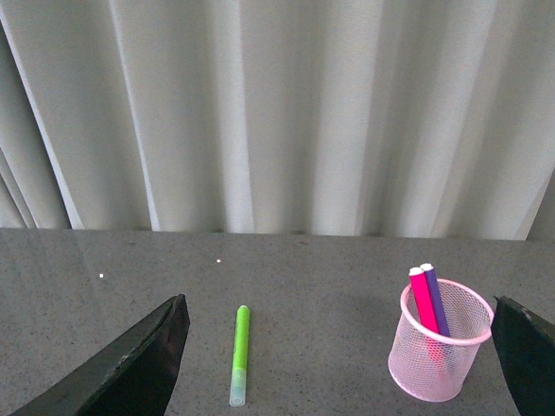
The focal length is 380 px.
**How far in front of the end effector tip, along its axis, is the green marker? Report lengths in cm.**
Approx. 22.4 cm.

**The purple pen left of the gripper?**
No.

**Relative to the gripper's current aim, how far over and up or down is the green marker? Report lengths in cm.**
7.8 cm to the left, then 25.6 cm down.

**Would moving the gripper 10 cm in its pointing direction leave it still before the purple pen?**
Yes.

